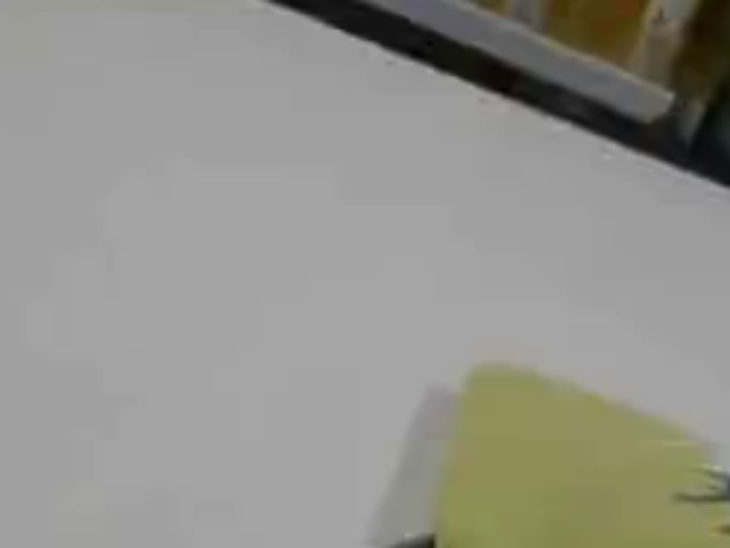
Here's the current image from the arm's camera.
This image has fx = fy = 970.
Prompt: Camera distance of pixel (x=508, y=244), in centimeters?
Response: around 39.3 centimeters

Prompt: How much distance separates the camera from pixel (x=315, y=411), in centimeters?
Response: around 26.2 centimeters

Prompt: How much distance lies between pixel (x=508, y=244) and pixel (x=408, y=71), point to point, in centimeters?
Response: around 17.7 centimeters

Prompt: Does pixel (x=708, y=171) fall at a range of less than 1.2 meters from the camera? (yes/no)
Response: yes

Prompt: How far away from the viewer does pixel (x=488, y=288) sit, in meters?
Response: around 0.354 meters

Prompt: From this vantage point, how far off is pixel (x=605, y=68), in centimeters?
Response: around 102.5 centimeters

